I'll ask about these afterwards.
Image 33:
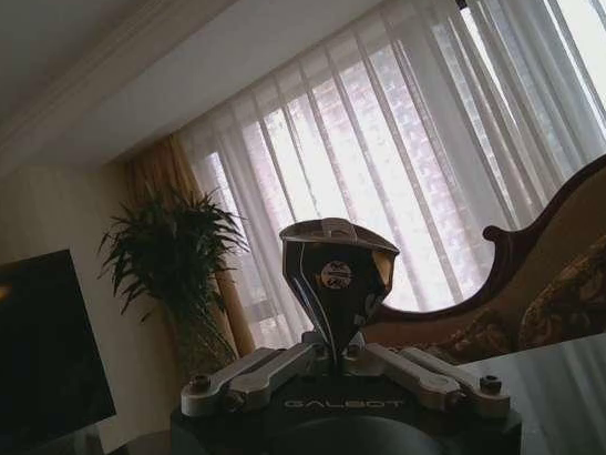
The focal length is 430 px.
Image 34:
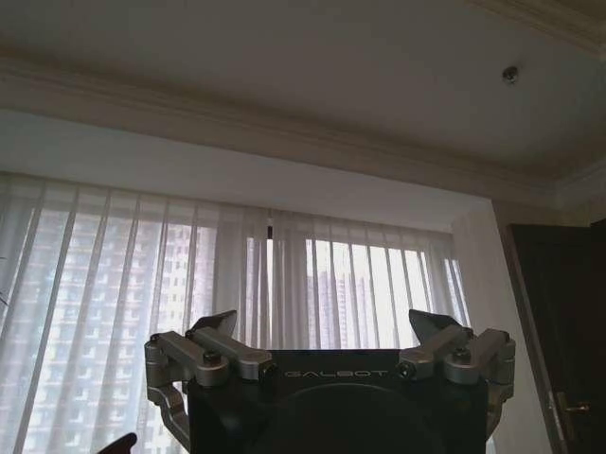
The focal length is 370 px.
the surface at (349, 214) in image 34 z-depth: 2.8 m
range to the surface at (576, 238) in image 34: 2.4 m
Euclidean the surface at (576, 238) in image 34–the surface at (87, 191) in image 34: 3.2 m
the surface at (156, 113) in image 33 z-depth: 2.6 m
